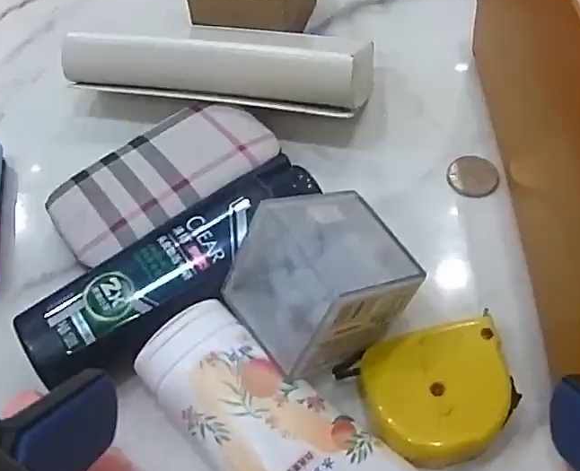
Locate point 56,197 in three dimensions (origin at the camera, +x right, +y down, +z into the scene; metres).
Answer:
(-0.106, -0.017, 0.293)

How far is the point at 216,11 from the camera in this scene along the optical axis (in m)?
0.348

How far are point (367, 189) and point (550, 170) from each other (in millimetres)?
95

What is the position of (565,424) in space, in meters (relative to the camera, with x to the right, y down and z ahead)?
(0.053, 0.037, 0.119)

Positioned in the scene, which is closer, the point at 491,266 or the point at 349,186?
the point at 491,266

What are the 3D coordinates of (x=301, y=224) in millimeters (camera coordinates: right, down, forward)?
(4, -4, 228)

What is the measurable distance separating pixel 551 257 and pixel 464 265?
0.046 m

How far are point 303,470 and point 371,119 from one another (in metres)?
0.181

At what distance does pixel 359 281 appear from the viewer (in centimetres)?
22.2

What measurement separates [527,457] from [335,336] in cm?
8.5

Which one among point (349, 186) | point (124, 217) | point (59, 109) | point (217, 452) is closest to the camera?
point (217, 452)

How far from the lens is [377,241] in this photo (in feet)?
0.763

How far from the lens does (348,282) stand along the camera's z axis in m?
0.221

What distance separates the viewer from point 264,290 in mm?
232

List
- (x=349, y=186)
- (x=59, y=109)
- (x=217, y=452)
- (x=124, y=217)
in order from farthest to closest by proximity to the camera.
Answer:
(x=59, y=109), (x=349, y=186), (x=124, y=217), (x=217, y=452)

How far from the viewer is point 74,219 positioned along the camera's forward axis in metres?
0.282

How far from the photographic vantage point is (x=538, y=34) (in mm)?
231

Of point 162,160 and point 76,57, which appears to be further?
point 76,57

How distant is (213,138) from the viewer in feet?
0.991

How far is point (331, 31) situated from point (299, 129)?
0.264 feet

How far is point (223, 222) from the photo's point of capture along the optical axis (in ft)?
0.852

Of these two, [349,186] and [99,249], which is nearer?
[99,249]

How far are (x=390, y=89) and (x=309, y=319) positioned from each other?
16.6cm
